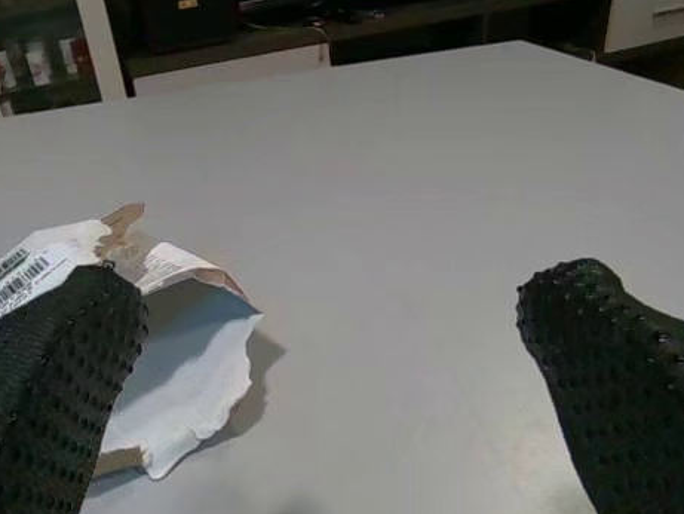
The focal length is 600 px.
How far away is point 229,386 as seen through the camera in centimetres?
19.6

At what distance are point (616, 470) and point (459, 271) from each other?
187mm

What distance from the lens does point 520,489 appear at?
16.9 cm

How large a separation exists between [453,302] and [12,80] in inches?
55.39

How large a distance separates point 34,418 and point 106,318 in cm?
2.2

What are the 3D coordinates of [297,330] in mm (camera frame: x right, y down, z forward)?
(-18, 29, 238)

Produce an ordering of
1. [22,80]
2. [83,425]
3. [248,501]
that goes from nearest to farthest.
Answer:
[83,425]
[248,501]
[22,80]

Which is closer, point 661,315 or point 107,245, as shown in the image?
point 661,315

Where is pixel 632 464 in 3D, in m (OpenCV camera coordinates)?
(0.036, 0.026, 0.079)

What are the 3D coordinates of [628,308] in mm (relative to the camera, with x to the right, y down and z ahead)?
(38, 7, 83)

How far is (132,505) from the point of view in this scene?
0.558ft

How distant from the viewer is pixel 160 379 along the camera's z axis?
19.7 centimetres

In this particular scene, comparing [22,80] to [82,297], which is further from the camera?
[22,80]

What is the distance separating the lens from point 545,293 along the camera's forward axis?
0.099m

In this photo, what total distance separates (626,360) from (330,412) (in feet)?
0.431

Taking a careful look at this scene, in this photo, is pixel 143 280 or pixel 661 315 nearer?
pixel 661 315

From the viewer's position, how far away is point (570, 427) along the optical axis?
93 millimetres

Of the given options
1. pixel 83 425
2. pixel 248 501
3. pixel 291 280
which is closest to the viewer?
pixel 83 425

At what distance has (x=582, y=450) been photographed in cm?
9.0

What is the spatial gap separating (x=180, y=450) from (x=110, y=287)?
0.108 m

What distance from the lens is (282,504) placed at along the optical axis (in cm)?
16.9

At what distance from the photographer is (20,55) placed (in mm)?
1302

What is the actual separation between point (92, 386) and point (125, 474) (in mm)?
116
